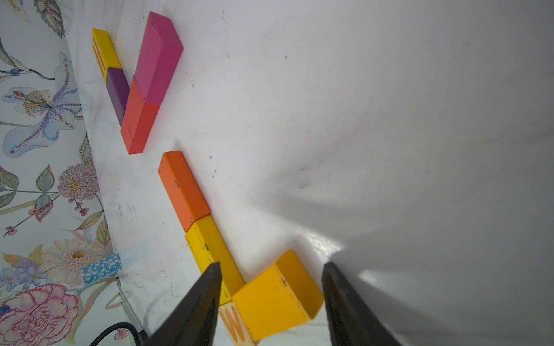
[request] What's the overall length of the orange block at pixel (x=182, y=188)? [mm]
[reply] Approximately 58 millimeters
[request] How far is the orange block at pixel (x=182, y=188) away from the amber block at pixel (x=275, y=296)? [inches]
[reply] Approximately 4 inches
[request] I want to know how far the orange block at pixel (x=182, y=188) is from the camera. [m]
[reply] Approximately 0.15 meters
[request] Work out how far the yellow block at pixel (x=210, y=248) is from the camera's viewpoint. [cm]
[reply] Approximately 14 centimeters
